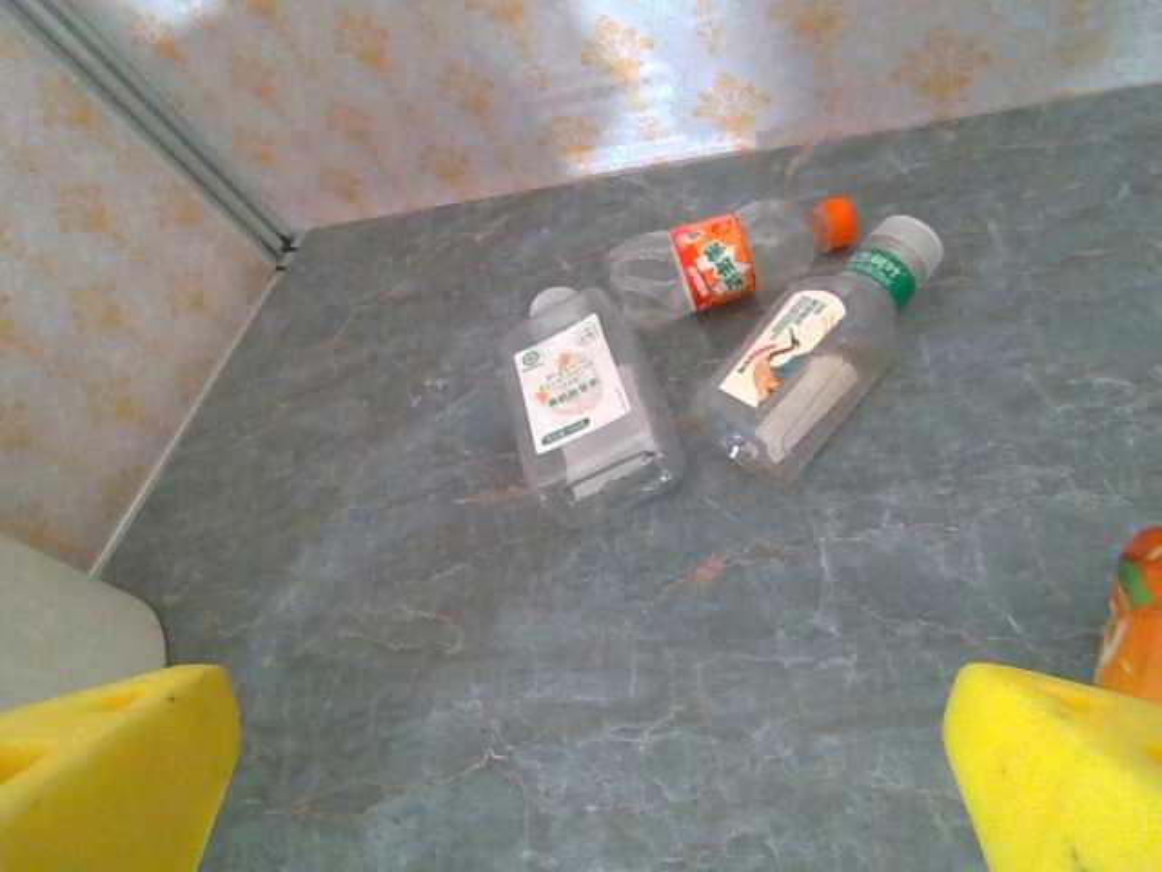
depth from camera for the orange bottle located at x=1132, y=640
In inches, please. 9.7 inches
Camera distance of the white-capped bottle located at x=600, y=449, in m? 0.389 meters
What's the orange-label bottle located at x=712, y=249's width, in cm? 4.2 centimeters
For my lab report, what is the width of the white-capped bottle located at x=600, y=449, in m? 0.086 meters
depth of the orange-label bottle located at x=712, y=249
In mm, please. 434 millimeters
